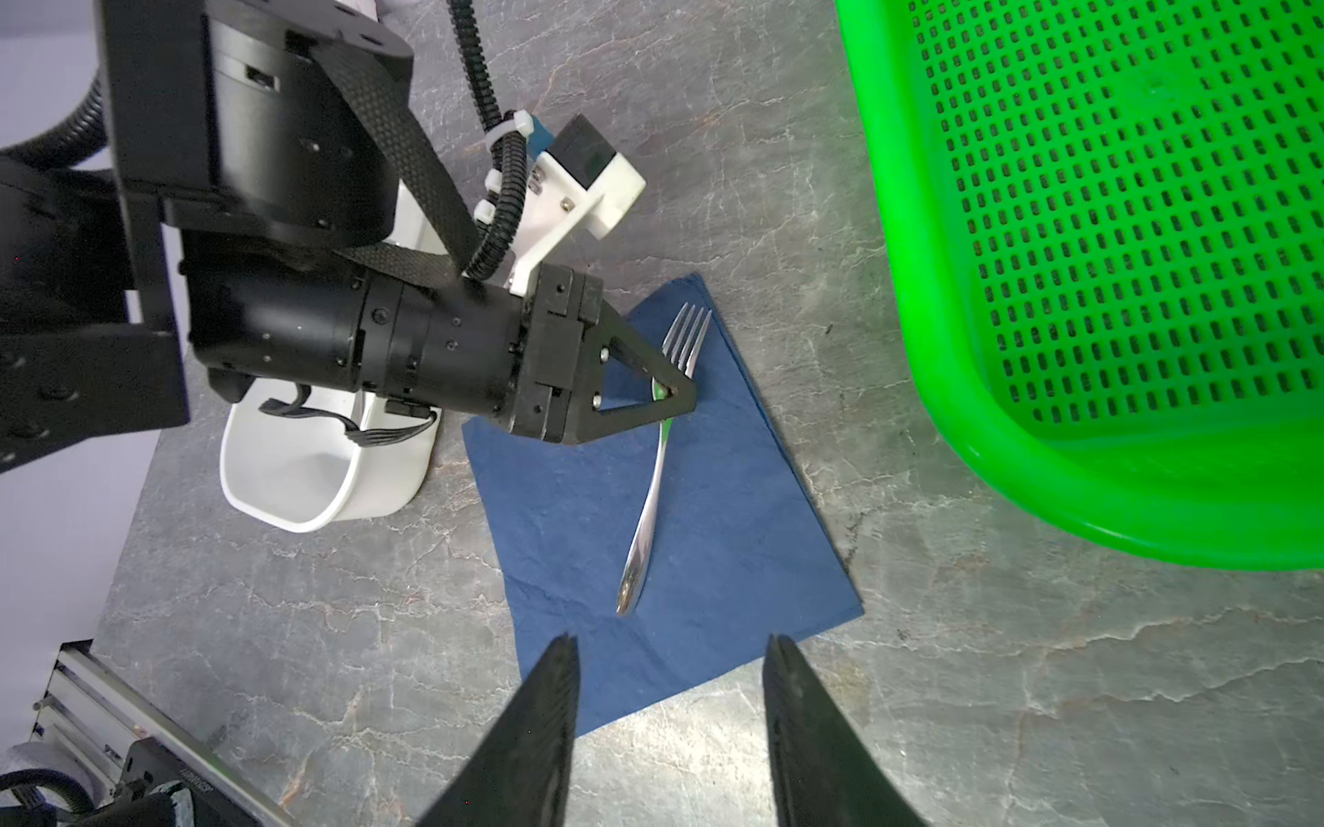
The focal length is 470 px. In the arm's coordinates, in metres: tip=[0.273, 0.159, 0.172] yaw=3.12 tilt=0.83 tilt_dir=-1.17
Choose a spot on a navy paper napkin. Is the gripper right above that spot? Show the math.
Navy paper napkin: at (722, 522)
Where the gripper would land: (791, 585)
Gap right in the image ≈ -0.035 m
Gap up in the image ≈ 0.029 m
Image right, in the arm's axes = (cos(yaw), sin(yaw)) = (cos(3.12), sin(3.12)) = (-1.000, 0.022)
Image up, in the arm's axes = (-sin(yaw), cos(yaw)) = (-0.022, -1.000)
Move = gap right * image right + gap up * image up = -0.035 * (-1.000, 0.022) + 0.029 * (-0.022, -1.000) = (0.034, -0.030) m
Target = tip + move = (0.273, 0.159) + (0.034, -0.030) = (0.307, 0.129) m
Length of the move = sqrt(0.034^2 + (-0.030)^2) = 0.045 m
Lined up (within 0.02 m)? 0.045 >= 0.02, so no
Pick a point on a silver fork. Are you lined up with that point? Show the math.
Silver fork: at (649, 501)
Where the gripper would land: (791, 585)
Gap right in the image ≈ -0.078 m
Gap up in the image ≈ 0.040 m
Image right, in the arm's axes = (cos(yaw), sin(yaw)) = (cos(3.12), sin(3.12)) = (-1.000, 0.022)
Image up, in the arm's axes = (-sin(yaw), cos(yaw)) = (-0.022, -1.000)
Move = gap right * image right + gap up * image up = -0.078 * (-1.000, 0.022) + 0.040 * (-0.022, -1.000) = (0.077, -0.042) m
Target = tip + move = (0.273, 0.159) + (0.077, -0.042) = (0.350, 0.117) m
Length of the move = sqrt(0.077^2 + (-0.042)^2) = 0.088 m
Lined up (within 0.02 m)? 0.088 >= 0.02, so no
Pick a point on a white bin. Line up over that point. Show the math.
White bin: at (287, 501)
Where the gripper would land: (791, 585)
Gap right in the image ≈ -0.365 m
Gap up in the image ≈ 0.046 m
Image right, in the arm's axes = (cos(yaw), sin(yaw)) = (cos(3.12), sin(3.12)) = (-1.000, 0.022)
Image up, in the arm's axes = (-sin(yaw), cos(yaw)) = (-0.022, -1.000)
Move = gap right * image right + gap up * image up = -0.365 * (-1.000, 0.022) + 0.046 * (-0.022, -1.000) = (0.364, -0.054) m
Target = tip + move = (0.273, 0.159) + (0.364, -0.054) = (0.637, 0.105) m
Length of the move = sqrt(0.364^2 + (-0.054)^2) = 0.368 m
Lined up before moving (within 0.02 m)? 0.368 >= 0.02, so no
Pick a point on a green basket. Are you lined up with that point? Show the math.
Green basket: at (932, 287)
Where the gripper would land: (791, 585)
Gap right in the image ≈ 0.066 m
Gap up in the image ≈ 0.094 m
Image right, in the arm's axes = (cos(yaw), sin(yaw)) = (cos(3.12), sin(3.12)) = (-1.000, 0.022)
Image up, in the arm's axes = (-sin(yaw), cos(yaw)) = (-0.022, -1.000)
Move = gap right * image right + gap up * image up = 0.066 * (-1.000, 0.022) + 0.094 * (-0.022, -1.000) = (-0.068, -0.093) m
Target = tip + move = (0.273, 0.159) + (-0.068, -0.093) = (0.205, 0.066) m
Length of the move = sqrt((-0.068)^2 + (-0.093)^2) = 0.115 m
Lined up (within 0.02 m)? 0.115 >= 0.02, so no
